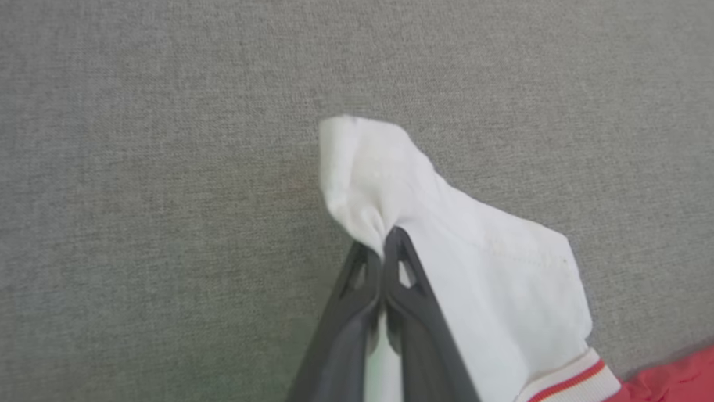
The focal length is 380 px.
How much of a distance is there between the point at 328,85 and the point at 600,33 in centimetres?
15.7

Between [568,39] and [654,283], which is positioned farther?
[568,39]

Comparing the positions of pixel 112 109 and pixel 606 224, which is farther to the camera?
pixel 606 224

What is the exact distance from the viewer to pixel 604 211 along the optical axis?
169 mm

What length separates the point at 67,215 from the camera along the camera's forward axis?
0.128m

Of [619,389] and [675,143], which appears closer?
[619,389]

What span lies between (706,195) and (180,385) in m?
0.254

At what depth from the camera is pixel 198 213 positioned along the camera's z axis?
13.6cm

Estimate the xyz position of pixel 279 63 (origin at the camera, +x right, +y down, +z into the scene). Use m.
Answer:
(-0.032, -0.056, 0.157)

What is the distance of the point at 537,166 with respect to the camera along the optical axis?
0.551 feet

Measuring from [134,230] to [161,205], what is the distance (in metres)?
0.012

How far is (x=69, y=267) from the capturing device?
0.407 ft

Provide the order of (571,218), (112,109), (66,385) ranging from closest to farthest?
(66,385) < (112,109) < (571,218)

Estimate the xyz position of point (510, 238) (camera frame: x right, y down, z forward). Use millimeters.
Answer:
(63, 15, 154)

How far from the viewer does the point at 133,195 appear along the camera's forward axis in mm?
133

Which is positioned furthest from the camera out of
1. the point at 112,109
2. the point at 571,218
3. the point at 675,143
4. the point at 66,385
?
the point at 675,143

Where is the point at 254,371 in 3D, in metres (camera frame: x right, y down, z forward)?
(-0.035, 0.058, 0.127)

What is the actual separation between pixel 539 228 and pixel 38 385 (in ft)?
0.616

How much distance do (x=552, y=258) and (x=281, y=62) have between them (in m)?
0.140

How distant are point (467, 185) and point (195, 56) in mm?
121

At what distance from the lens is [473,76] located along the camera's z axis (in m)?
0.175

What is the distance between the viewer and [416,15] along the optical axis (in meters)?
0.180

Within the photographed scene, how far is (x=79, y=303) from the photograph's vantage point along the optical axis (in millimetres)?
122
